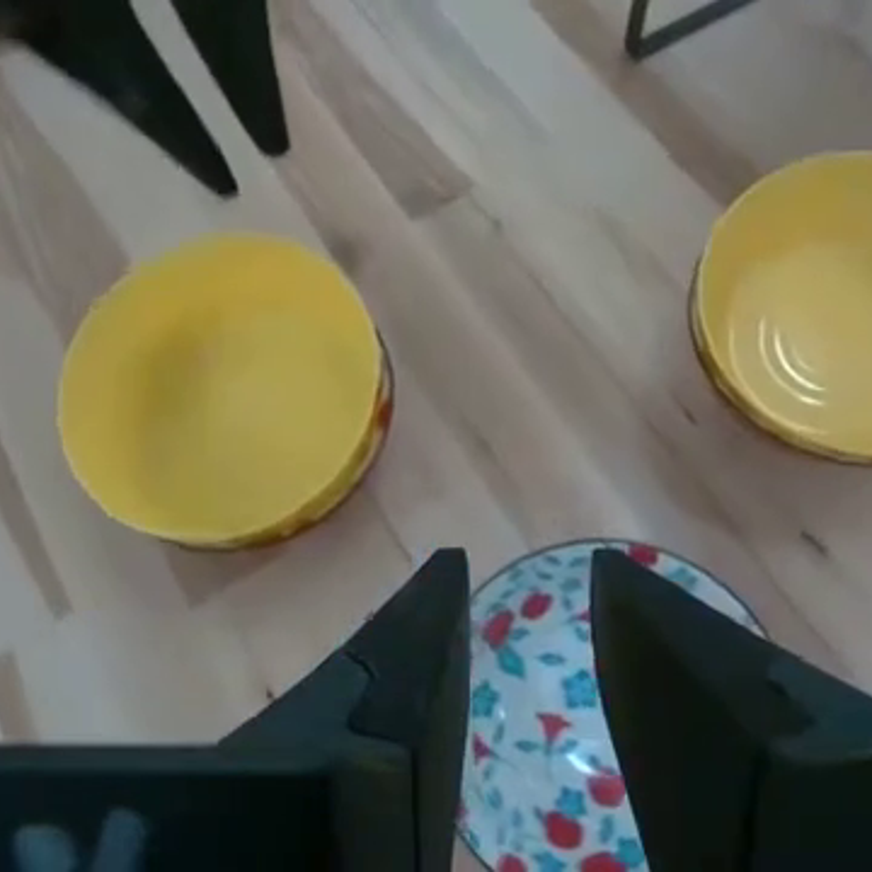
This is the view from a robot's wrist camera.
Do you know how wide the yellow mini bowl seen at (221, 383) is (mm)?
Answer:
119 mm
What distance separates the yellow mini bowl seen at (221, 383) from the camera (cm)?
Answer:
32.9 cm
